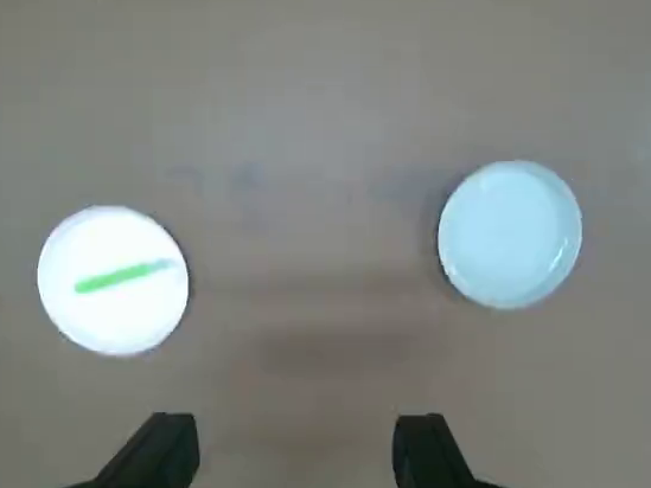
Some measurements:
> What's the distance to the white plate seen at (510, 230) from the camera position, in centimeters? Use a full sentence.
The white plate seen at (510, 230) appears at a camera distance of 58.6cm.
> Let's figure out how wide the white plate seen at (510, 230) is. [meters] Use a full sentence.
The width across the white plate seen at (510, 230) works out to 0.187m.
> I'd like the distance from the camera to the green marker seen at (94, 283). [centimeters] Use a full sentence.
The green marker seen at (94, 283) lies at roughly 57.1cm from the camera.
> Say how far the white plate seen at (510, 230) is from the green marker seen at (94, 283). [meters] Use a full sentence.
The actual distance between the white plate seen at (510, 230) and the green marker seen at (94, 283) is close to 0.531m.
